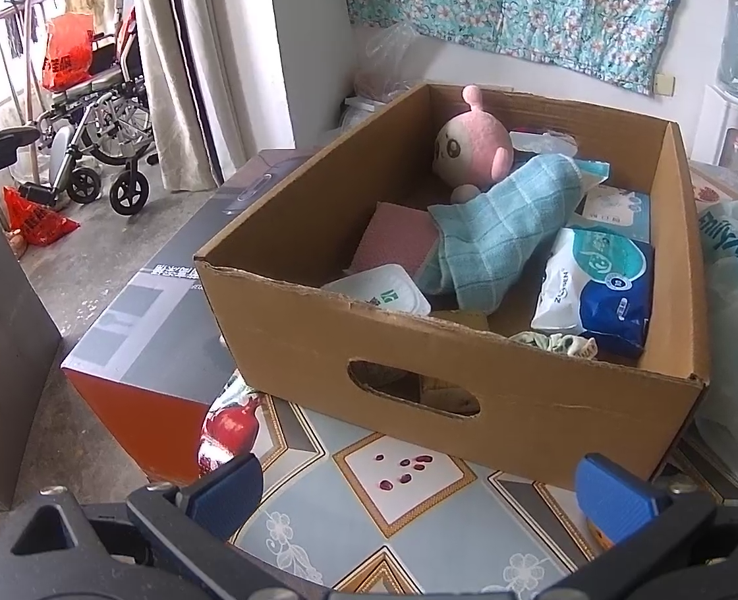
[INFO] more distant of the surface at x=283, y=463 / the surface at x=447, y=563: surface at x=283, y=463
[INFO] 3D dist the surface at x=78, y=114 to the surface at x=283, y=463 (m): 1.96
[INFO] deeper object, the surface at x=78, y=114 vs the surface at x=522, y=475: surface at x=78, y=114
